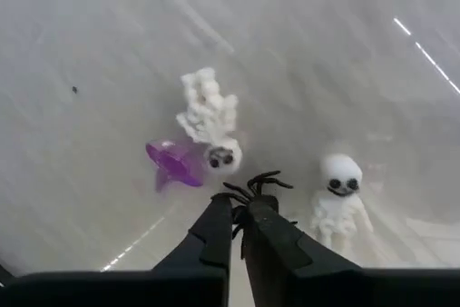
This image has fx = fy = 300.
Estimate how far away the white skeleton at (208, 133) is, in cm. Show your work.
Real span ≈ 3.3 cm
Edge pixels: (203, 68), (212, 171)
Apparent span = √((212 - 203)² + (171 - 68)²) = 103 px
Depth = focal length · real span / apparent span = 300 · 3.3 / 103 = 9.6 cm
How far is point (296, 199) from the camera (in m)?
0.103
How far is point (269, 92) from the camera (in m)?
0.093
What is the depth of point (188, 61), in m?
0.096
